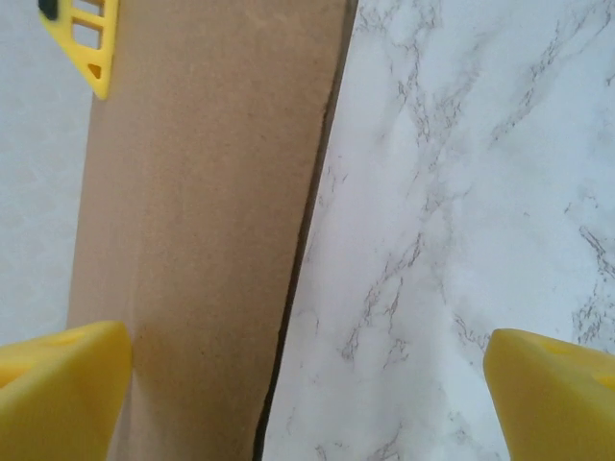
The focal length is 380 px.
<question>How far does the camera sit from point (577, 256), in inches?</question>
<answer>Somewhere near 9.8 inches.</answer>
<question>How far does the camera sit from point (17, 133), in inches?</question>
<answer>Somewhere near 20.4 inches.</answer>
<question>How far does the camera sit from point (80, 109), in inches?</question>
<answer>Somewhere near 23.0 inches.</answer>
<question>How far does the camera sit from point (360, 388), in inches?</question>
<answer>Somewhere near 12.2 inches.</answer>
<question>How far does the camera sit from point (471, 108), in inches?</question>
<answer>Somewhere near 12.2 inches.</answer>
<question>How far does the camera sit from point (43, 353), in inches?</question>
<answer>Somewhere near 2.9 inches.</answer>
